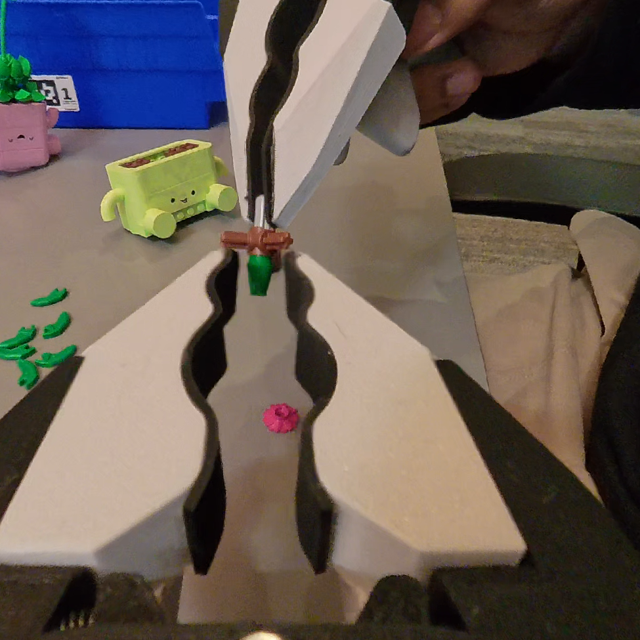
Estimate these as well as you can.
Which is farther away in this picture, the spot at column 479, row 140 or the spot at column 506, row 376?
spot at column 479, row 140
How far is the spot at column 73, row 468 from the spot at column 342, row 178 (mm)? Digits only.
359
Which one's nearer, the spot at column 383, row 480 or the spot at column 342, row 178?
spot at column 383, row 480
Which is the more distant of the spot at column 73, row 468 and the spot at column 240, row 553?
spot at column 240, row 553
